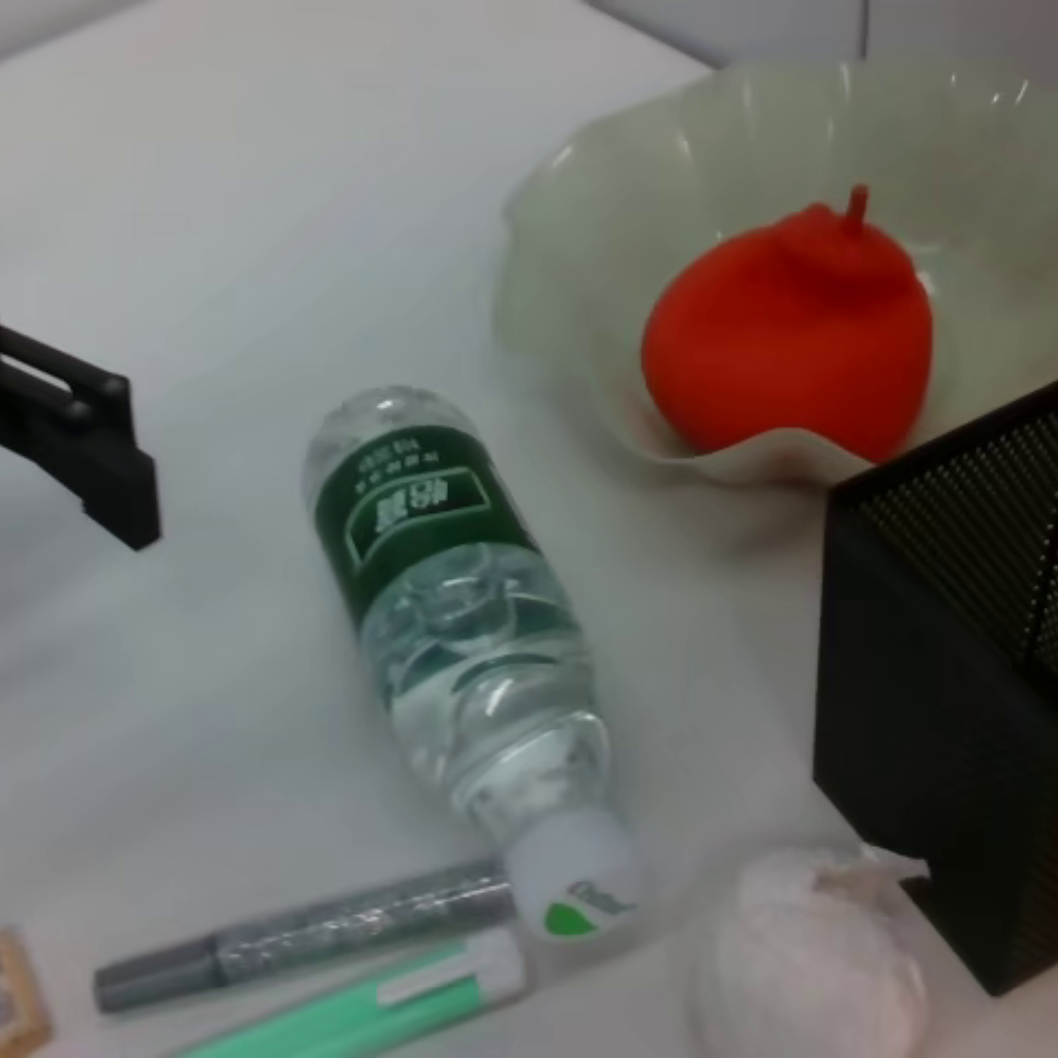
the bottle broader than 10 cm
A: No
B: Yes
A
